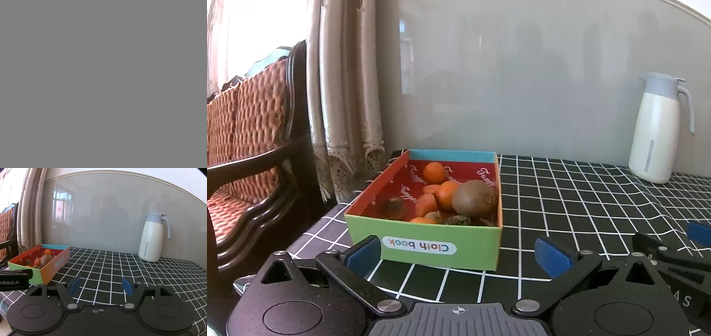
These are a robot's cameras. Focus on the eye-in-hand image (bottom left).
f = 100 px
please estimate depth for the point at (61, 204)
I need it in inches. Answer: 22.2 inches
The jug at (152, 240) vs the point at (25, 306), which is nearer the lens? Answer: The point at (25, 306)
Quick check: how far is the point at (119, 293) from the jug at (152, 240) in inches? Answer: 13.0 inches
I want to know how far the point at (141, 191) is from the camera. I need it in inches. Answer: 18.4 inches
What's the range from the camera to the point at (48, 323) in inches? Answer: 1.4 inches
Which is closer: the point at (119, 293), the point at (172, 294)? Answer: The point at (172, 294)
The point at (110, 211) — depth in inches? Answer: 21.3 inches
